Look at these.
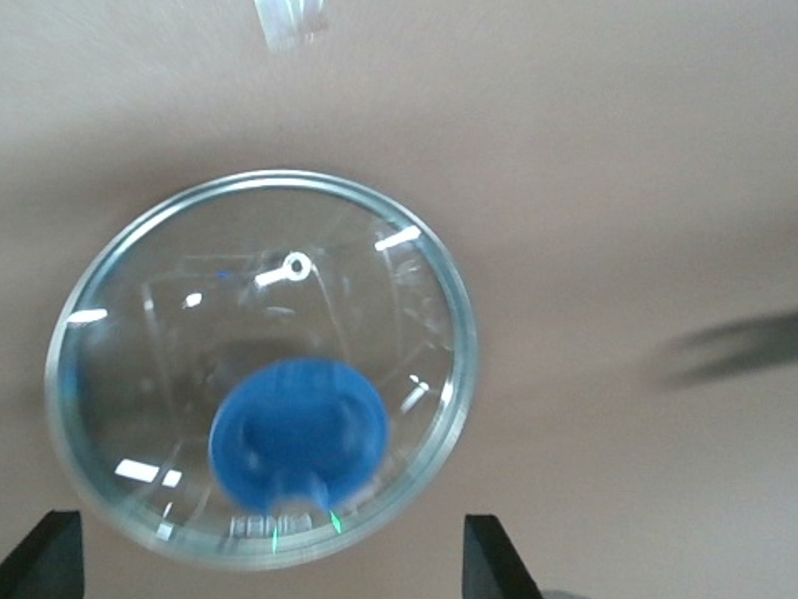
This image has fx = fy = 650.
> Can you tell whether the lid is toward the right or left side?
left
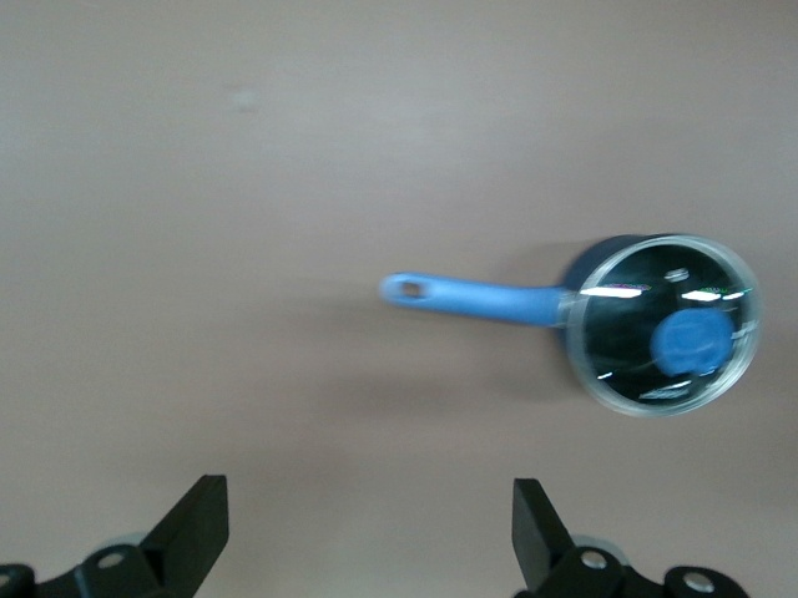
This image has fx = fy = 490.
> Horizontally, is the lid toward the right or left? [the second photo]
right
